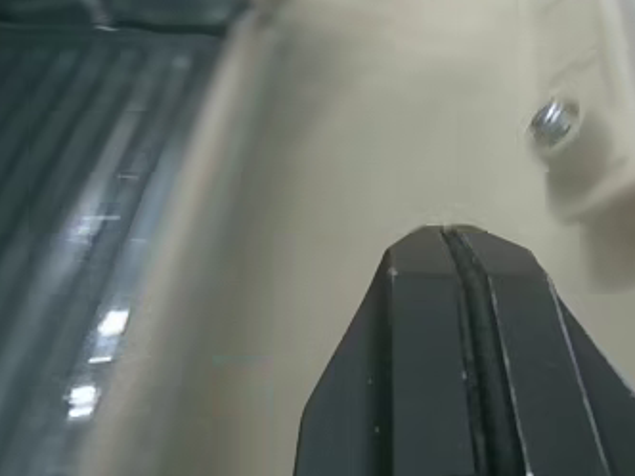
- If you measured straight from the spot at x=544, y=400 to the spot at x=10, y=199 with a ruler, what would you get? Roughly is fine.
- 25cm
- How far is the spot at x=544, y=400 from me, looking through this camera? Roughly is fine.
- Estimated at 6cm.
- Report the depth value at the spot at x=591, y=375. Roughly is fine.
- 6cm from the camera.
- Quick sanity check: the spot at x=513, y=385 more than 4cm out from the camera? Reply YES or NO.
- YES
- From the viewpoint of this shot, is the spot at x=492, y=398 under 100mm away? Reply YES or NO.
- YES
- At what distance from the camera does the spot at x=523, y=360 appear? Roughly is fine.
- Somewhere near 7cm.
